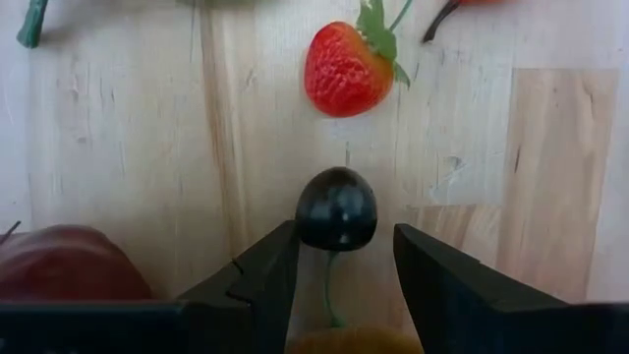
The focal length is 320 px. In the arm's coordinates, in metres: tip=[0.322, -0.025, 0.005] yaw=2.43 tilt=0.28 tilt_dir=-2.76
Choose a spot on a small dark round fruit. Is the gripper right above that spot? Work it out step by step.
Small dark round fruit: at (337, 212)
Spot straight below the gripper: (346, 235)
Error right in the image: about -0.006 m
Error up in the image: about 0.012 m
Image right, in the arm's axes = (cos(yaw), sin(yaw)) = (cos(2.43), sin(2.43)) = (-0.757, 0.653)
Image up, in the arm's axes = (-sin(yaw), cos(yaw)) = (-0.653, -0.757)
Move = error right * image right + error up * image up = -0.006 * (-0.757, 0.653) + 0.012 * (-0.653, -0.757) = (-0.003, -0.013) m
Target = tip + move = (0.322, -0.025) + (-0.003, -0.013) = (0.319, -0.038) m
Distance to move = sqrt((-0.003)^2 + (-0.013)^2) = 0.013 m
Lined up (within 0.02 m)? 0.013 < 0.02, so yes
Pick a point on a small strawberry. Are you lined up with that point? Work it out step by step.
Small strawberry: at (352, 68)
Spot straight below the gripper: (346, 235)
Error right in the image: about -0.002 m
Error up in the image: about 0.053 m
Image right, in the arm's axes = (cos(yaw), sin(yaw)) = (cos(2.43), sin(2.43)) = (-0.757, 0.653)
Image up, in the arm's axes = (-sin(yaw), cos(yaw)) = (-0.653, -0.757)
Move = error right * image right + error up * image up = -0.002 * (-0.757, 0.653) + 0.053 * (-0.653, -0.757) = (-0.033, -0.041) m
Target = tip + move = (0.322, -0.025) + (-0.033, -0.041) = (0.289, -0.066) m
Distance to move = sqrt((-0.033)^2 + (-0.041)^2) = 0.053 m
Lined up (within 0.02 m)? 0.053 >= 0.02, so no
